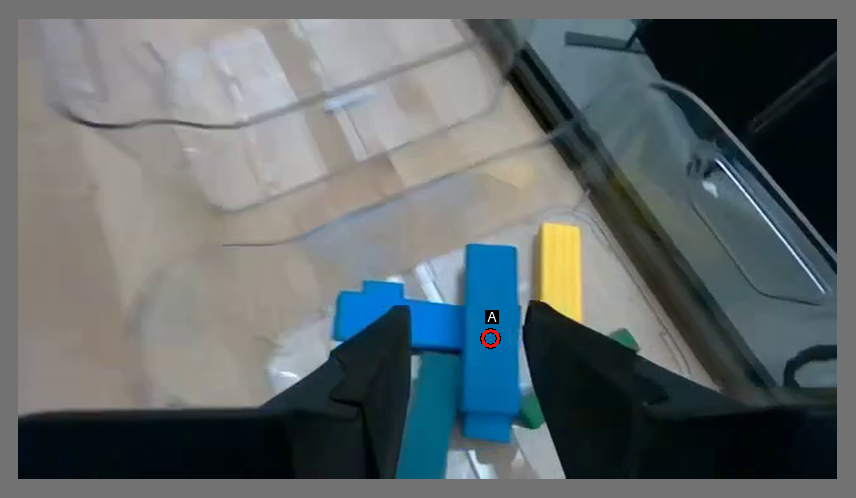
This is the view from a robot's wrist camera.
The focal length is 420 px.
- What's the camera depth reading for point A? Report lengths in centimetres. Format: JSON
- {"result_cm": 22.5}
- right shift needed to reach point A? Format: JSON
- {"result": true}
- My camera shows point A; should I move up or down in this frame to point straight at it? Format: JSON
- {"result": "down"}
